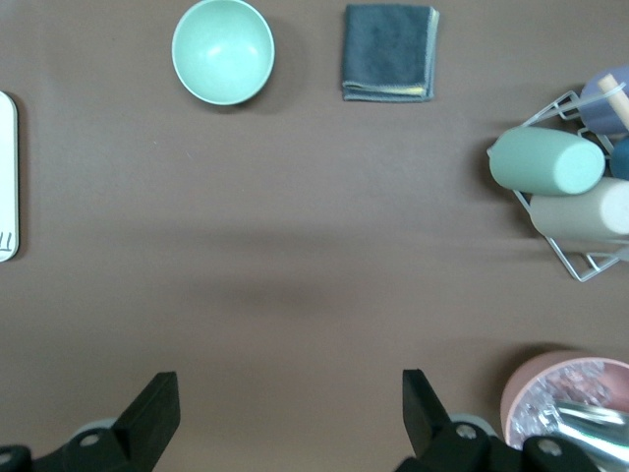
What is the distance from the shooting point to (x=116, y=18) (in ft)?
1.82

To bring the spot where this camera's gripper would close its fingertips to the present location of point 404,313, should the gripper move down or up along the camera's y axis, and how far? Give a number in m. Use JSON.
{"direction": "down", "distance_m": 0.053}

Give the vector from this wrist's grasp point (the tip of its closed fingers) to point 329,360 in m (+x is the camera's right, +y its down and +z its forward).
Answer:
(0.031, 0.128, 0.418)

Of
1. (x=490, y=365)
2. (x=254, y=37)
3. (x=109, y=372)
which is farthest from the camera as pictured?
(x=109, y=372)

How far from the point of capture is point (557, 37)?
505 millimetres

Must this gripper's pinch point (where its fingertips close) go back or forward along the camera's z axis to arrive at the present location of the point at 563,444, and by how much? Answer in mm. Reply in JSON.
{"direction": "back", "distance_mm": 70}

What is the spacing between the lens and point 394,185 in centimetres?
54.5

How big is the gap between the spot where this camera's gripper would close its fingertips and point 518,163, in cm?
38.4

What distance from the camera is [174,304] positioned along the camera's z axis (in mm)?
594

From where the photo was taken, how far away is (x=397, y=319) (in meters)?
0.57

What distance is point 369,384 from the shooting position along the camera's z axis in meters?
0.58

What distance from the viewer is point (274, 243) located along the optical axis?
1.869ft

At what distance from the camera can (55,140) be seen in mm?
582

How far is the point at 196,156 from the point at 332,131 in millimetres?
206

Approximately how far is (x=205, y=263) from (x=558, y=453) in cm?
54.1

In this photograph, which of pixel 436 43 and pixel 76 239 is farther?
pixel 76 239

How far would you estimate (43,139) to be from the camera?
0.58 metres

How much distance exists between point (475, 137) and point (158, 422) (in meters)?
0.53

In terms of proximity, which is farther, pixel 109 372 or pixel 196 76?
pixel 109 372

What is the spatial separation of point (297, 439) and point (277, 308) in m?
0.21

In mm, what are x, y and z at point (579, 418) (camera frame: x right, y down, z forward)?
(346, 238, 496)

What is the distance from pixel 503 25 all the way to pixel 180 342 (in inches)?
25.91

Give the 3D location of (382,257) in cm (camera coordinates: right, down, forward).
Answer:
(9.7, 2.9, 55.8)

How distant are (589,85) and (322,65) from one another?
33.3 cm

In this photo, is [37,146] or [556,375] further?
[37,146]

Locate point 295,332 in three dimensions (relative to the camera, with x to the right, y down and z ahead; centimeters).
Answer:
(-3.3, 14.6, 58.2)

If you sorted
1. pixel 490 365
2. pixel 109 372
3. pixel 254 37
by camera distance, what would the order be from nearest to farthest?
pixel 254 37 < pixel 490 365 < pixel 109 372
